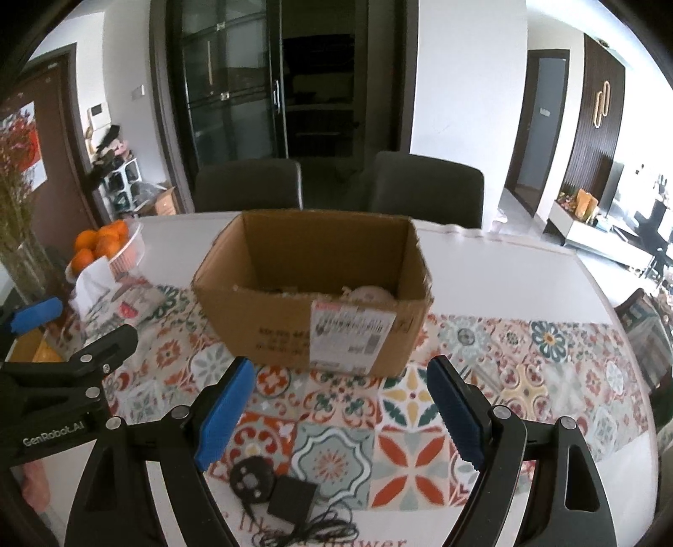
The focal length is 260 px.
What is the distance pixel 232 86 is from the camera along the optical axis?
42.91 inches

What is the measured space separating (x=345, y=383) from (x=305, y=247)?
19.5 cm

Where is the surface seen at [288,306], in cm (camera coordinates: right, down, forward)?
(-4.7, 1.5, 23.4)

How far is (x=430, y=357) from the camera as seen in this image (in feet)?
1.13

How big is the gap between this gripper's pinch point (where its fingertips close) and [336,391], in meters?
0.21

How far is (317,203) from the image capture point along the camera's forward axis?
2.17 metres

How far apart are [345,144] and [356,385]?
185.5cm

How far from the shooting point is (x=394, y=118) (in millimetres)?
1237

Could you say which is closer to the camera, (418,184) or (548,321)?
(548,321)

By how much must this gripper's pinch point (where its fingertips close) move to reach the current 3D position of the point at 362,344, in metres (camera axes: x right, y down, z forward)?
(0.022, 0.021, 0.136)

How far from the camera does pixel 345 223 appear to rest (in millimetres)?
329

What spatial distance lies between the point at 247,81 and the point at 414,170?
119.5 cm

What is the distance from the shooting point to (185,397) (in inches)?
11.50

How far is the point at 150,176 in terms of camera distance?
4.634 feet

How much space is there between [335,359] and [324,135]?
6.132ft

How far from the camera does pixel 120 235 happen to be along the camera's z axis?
48.7cm

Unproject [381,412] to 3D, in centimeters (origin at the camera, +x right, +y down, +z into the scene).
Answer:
(5.1, 15.0, 29.2)

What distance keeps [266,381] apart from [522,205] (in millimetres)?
3484

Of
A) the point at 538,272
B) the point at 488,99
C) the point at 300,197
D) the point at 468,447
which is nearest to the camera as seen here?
the point at 468,447

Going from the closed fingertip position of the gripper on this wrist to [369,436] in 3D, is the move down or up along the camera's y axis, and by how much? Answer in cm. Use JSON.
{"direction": "down", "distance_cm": 13.6}

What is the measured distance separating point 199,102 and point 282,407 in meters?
1.79

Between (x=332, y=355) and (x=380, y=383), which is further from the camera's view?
(x=380, y=383)

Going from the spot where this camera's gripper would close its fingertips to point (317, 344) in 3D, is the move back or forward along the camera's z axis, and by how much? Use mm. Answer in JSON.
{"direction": "forward", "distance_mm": 145}

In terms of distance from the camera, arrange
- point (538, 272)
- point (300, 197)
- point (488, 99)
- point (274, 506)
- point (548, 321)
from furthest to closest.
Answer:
point (488, 99) → point (300, 197) → point (538, 272) → point (548, 321) → point (274, 506)

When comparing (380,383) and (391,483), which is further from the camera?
(380,383)

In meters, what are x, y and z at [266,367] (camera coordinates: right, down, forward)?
(-0.101, 0.107, 0.336)

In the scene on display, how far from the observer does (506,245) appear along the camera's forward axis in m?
0.55
